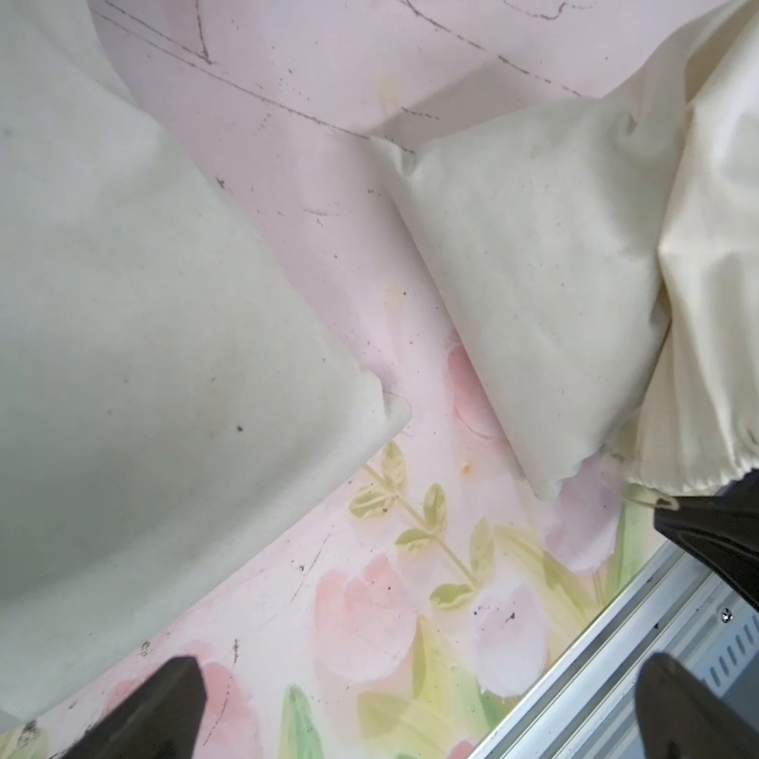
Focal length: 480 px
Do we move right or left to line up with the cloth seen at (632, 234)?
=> Going by the photo, right.
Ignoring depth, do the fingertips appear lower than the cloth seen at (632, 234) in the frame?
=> Yes.
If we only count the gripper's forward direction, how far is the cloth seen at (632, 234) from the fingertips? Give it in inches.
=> The cloth seen at (632, 234) is 5.3 inches ahead.
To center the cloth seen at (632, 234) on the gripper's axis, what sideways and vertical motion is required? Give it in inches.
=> The gripper should go 3.3 inches right and 2.5 inches up.
